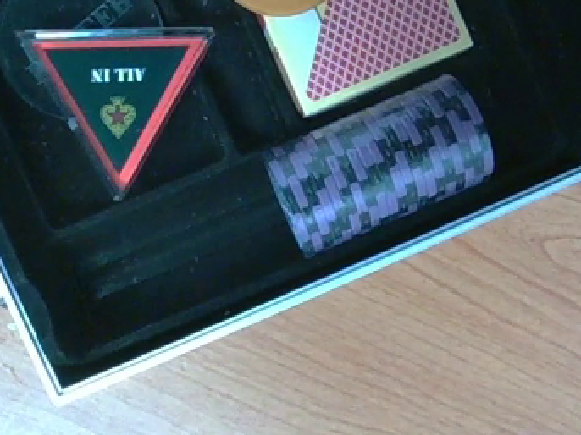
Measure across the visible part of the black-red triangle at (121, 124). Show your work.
Real size ~ 5.5 cm
Endpoints: (120, 37), (123, 193)
Size in the image = sqrt((123 - 120)**2 + (193 - 37)**2) = 156 px
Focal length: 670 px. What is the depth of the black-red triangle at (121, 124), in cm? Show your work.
Depth = focal length * real size / size in the image = 670 * 5.5 / 156 = 23.6 cm
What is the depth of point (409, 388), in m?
0.259
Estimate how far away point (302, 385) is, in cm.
25.8
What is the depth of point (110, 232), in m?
0.242
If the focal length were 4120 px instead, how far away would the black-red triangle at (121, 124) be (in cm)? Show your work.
Depth = focal length * real size / size in the image = 4120 * 5.5 / 156 = 145.3 cm
